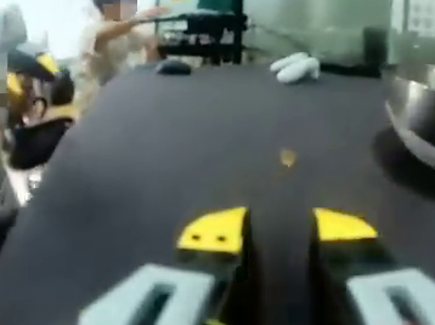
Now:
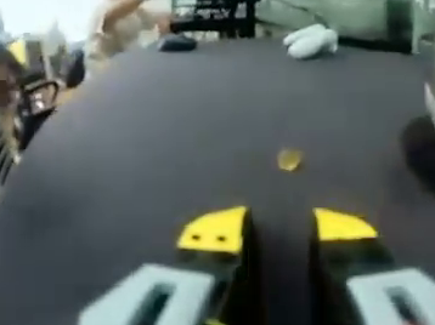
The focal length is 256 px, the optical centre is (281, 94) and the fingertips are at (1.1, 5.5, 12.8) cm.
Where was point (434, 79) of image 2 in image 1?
[391, 98]
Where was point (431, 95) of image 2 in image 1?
[390, 109]
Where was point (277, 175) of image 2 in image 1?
[272, 179]
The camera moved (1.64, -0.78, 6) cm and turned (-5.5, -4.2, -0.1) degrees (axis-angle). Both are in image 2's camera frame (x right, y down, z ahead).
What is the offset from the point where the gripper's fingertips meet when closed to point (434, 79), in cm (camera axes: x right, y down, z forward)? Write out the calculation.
Same point in image 1: (391, 98)
Lens distortion: too large to triangulate
Depth ~ 13.4 cm
Right of the camera ~ 9.2 cm
Down from the camera ~ -0.9 cm
From the fingertips = (right, down, depth) - fingertips = (9.2, -0.9, 13.4) - (1.1, 5.5, 12.8) = (8.1, -6.4, 0.6) cm
Would closing now pinch that exact spot? no
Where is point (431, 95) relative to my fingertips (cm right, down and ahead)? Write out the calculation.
Same point in image 1: (390, 109)
Lens distortion: too large to triangulate
Depth ~ 14.4 cm
Right of the camera ~ 9.7 cm
Down from the camera ~ 0.1 cm
From the fingertips = (right, down, depth) - fingertips = (9.7, 0.1, 14.4) - (1.1, 5.5, 12.8) = (8.6, -5.4, 1.6) cm
Would closing now pinch that exact spot? no
